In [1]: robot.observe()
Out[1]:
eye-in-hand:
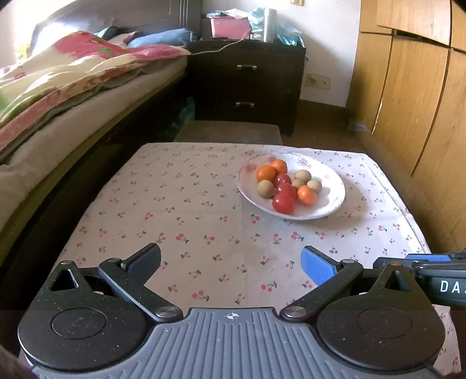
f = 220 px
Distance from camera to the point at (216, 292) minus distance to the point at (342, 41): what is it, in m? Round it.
Roughly -0.81 m.
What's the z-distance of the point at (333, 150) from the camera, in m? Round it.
Roughly 1.09 m.
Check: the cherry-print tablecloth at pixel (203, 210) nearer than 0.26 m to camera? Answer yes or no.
No.
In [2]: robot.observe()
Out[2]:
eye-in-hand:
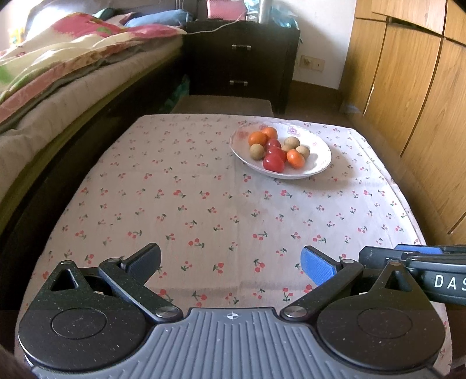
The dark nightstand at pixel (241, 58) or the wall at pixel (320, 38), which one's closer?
The dark nightstand.
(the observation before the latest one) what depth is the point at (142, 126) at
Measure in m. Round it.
Roughly 0.56 m.
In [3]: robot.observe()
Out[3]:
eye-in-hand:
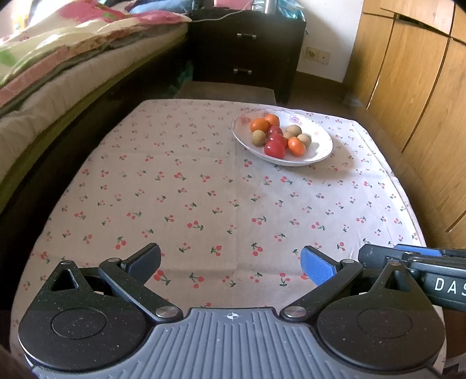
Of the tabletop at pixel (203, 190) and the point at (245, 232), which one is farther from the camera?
The tabletop at pixel (203, 190).
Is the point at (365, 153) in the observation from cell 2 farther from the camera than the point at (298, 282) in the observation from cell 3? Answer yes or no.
Yes.
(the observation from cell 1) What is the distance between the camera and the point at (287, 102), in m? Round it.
Roughly 1.03 m.
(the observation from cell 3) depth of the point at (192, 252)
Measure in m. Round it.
Roughly 0.24 m.
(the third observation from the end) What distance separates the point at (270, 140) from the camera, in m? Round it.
Roughly 0.55 m.
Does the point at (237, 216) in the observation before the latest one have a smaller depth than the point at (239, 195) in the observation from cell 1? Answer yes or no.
Yes.
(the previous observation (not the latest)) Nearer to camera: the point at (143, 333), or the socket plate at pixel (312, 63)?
The point at (143, 333).
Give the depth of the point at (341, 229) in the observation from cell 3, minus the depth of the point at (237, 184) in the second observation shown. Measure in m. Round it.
-0.07 m.
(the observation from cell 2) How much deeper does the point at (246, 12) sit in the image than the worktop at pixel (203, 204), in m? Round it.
Roughly 0.60 m.
